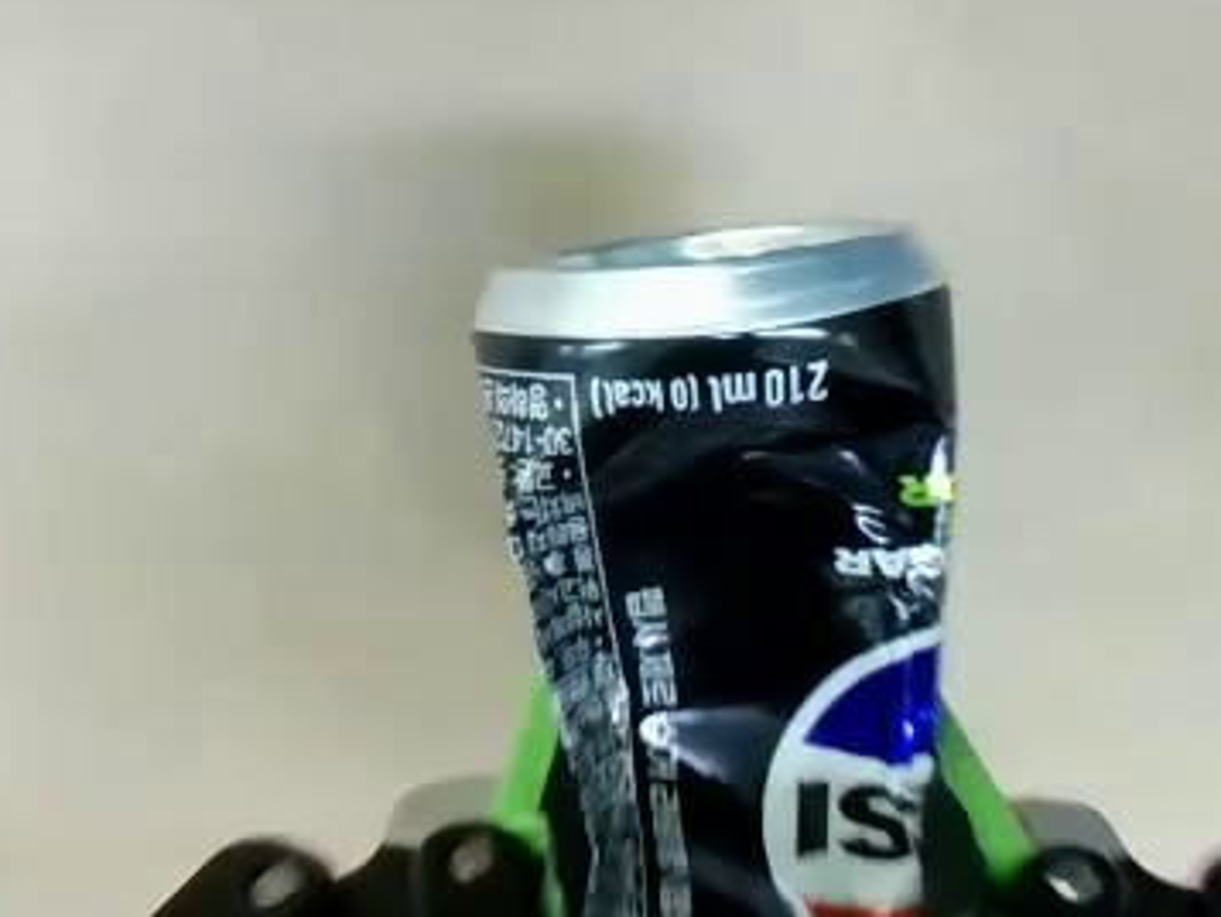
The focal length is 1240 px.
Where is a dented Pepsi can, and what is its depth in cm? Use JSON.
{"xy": [719, 402], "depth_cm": 10.9}
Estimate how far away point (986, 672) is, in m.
0.24
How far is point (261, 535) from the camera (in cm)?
21.4
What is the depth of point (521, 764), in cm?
13.0
